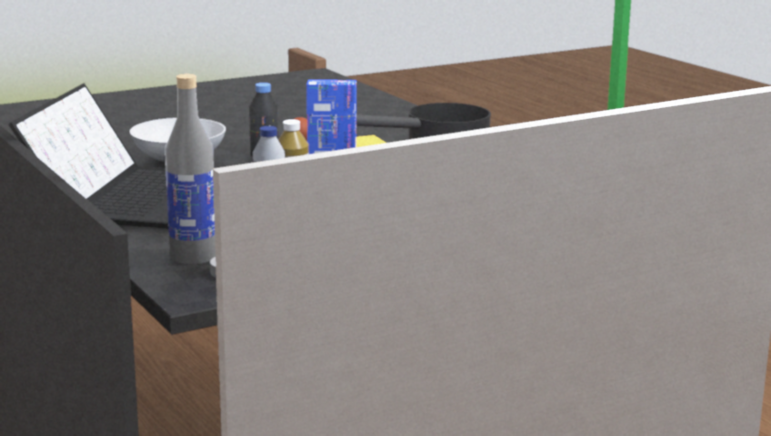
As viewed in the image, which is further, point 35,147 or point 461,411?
point 35,147

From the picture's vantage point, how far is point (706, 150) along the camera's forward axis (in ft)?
6.724

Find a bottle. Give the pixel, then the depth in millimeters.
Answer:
(262, 113), 2662 millimeters

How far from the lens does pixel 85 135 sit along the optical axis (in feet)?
8.068

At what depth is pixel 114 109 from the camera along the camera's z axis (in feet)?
10.060

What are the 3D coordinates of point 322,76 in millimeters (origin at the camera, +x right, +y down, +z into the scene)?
(-166, -371, 3420)

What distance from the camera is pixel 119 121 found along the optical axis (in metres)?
2.963

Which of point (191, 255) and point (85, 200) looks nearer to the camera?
point (85, 200)

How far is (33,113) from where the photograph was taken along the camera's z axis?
2334 millimetres

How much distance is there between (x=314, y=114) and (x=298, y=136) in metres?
0.098

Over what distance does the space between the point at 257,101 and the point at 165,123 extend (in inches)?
8.82

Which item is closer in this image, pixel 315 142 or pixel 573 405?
pixel 573 405

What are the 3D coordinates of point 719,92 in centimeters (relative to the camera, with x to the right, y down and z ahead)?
(185.1, -69.8, 722.3)

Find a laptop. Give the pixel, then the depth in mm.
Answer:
(95, 159), 2451 mm

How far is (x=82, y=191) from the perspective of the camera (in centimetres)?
236.0

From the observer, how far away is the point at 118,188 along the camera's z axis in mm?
2443

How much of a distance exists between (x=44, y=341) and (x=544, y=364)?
869 millimetres

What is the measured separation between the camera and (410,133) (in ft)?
8.775

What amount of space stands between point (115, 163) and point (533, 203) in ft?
3.154
